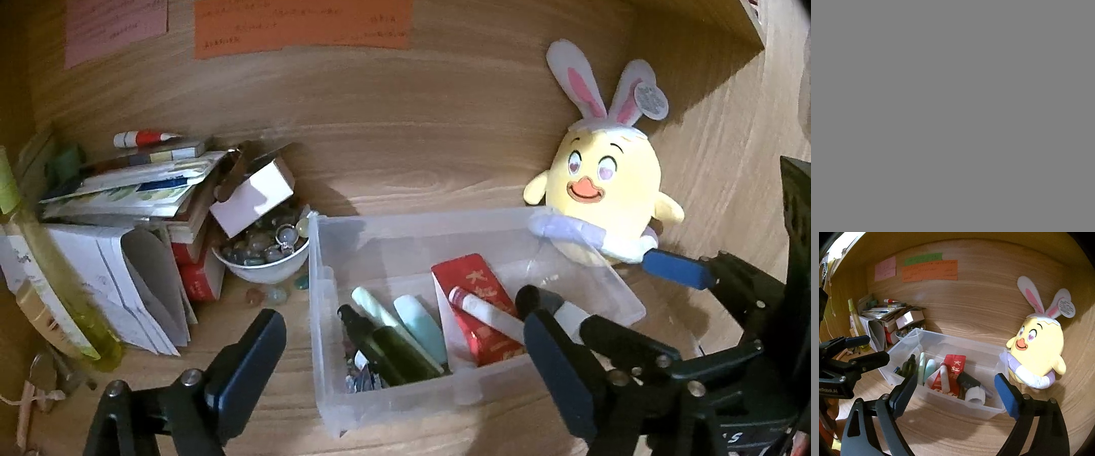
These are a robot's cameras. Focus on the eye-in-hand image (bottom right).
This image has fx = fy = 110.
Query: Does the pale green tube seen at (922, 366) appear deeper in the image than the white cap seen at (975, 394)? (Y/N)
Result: Y
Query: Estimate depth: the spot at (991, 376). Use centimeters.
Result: Approximately 26.3 centimeters.
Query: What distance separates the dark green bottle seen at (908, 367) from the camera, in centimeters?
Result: 22.3 centimeters or so.
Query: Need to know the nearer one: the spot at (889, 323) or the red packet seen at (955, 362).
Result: The red packet seen at (955, 362) is nearer the lens.
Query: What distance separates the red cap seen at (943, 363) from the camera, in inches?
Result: That's 9.6 inches.
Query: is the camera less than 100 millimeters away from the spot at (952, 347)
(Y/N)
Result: N
